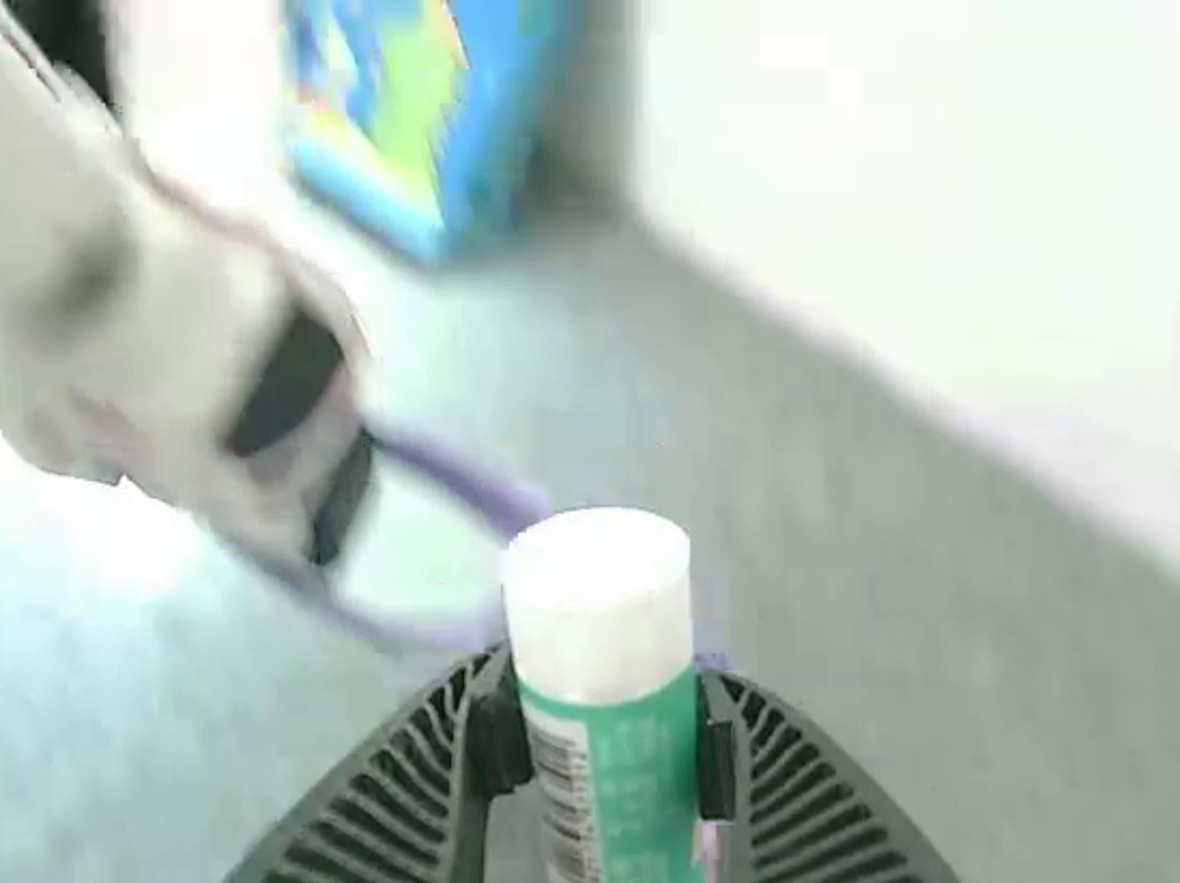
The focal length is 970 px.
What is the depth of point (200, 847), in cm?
35.6
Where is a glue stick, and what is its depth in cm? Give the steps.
Location: (602, 753)
Edges: (535, 775), (694, 767)
Size in the image = √((694 − 535)² + (775 − 767)²) = 159 px
Real size ≈ 2.0 cm
Depth = focal length × real size / size in the image = 970 × 2.0 / 159 = 12.2 cm
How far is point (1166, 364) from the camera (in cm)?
44.9
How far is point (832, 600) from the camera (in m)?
0.467
